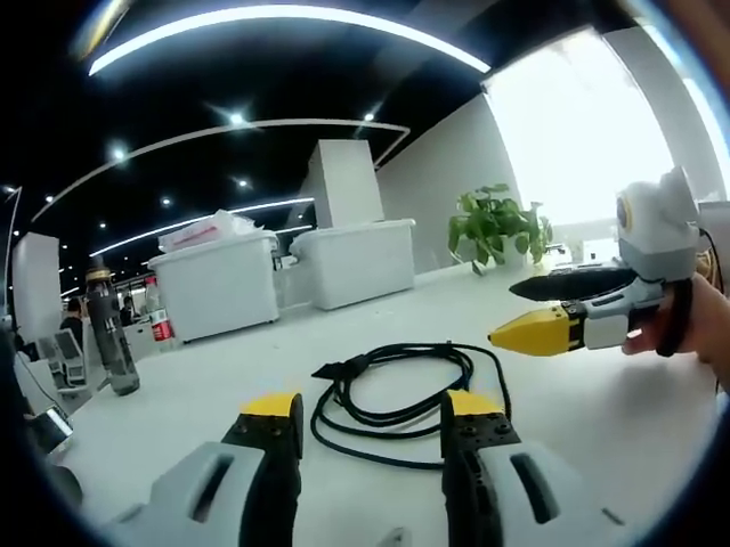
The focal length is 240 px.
1. Please tell me the depth of the point at (x=272, y=236) as seen from the camera. (in mm)
681
2. Which of these two is further from the camera: the point at (x=201, y=358), the point at (x=203, y=231)?
point at (x=203, y=231)
3. How far from the camera would you say the point at (x=329, y=185) is? (in mm)
2830
4. Would you say the point at (x=462, y=184) sits under 3700 millimeters away from the camera? Answer yes or no.
yes
5. Not the pixel distance, the real one: how far is the point at (x=272, y=236) from the point at (x=270, y=248)? (in mm)
41
6. How far back from the lens is the point at (x=270, y=248)? (in mm)
698
7. Distance between the point at (x=203, y=231) and the point at (x=201, y=358) please
(in mm)
381
8. Give the 3D distance separating the point at (x=462, y=184) and the point at (x=329, y=185). (in mm)
1663
